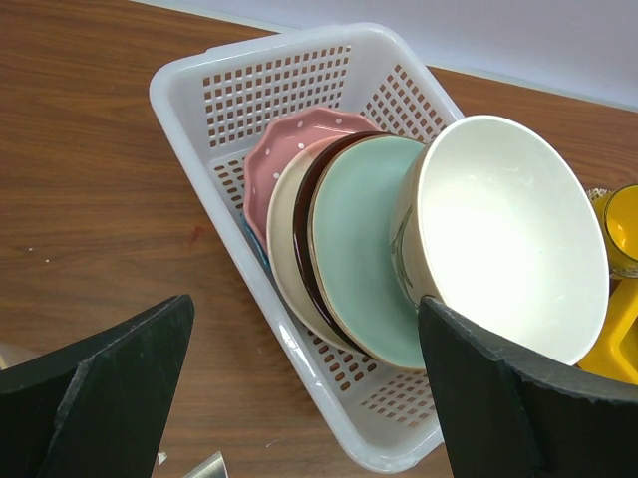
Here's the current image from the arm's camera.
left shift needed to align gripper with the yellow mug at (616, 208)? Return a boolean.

false

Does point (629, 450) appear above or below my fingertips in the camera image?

below

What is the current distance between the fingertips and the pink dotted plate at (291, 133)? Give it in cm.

27.0

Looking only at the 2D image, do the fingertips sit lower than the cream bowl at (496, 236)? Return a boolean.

true

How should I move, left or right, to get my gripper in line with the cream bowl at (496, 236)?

right

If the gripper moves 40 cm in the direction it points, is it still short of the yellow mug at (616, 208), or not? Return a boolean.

false

